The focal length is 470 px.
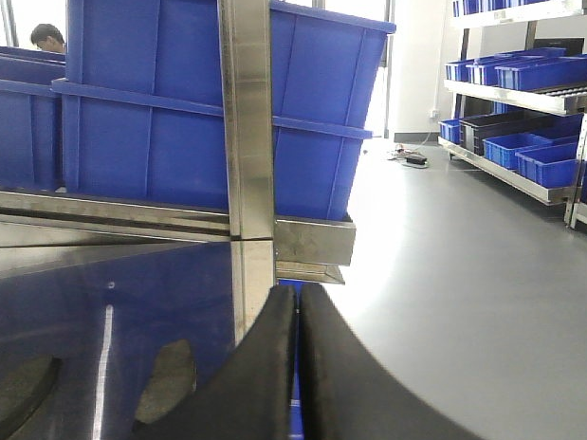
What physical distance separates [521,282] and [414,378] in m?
0.988

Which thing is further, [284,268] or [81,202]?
[284,268]

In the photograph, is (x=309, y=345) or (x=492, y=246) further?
(x=492, y=246)

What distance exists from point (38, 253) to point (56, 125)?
0.710 ft

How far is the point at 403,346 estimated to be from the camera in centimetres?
189.2

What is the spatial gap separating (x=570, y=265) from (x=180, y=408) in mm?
2856

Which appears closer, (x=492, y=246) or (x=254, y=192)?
(x=254, y=192)

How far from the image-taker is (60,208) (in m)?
0.678

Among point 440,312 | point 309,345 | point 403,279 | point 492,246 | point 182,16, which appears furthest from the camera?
point 492,246

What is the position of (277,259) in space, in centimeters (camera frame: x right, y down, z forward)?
(-2.5, 6.2, 73.7)

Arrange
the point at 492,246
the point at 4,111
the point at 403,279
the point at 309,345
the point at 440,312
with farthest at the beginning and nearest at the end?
the point at 492,246 → the point at 403,279 → the point at 440,312 → the point at 4,111 → the point at 309,345

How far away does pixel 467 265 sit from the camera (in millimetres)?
2526

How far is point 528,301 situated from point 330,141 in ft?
6.114

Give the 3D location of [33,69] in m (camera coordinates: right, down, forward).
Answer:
(-0.521, -0.303, 0.938)

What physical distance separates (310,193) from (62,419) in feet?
1.602

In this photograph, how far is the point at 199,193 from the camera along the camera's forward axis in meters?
0.731

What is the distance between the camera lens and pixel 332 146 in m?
0.725

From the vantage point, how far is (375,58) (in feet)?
2.260

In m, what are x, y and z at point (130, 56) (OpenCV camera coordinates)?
(-0.229, -0.231, 0.655)

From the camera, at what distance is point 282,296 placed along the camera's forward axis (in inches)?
4.47

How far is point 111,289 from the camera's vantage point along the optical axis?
1.717 feet

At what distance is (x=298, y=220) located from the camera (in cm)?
72.8

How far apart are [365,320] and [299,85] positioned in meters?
1.543
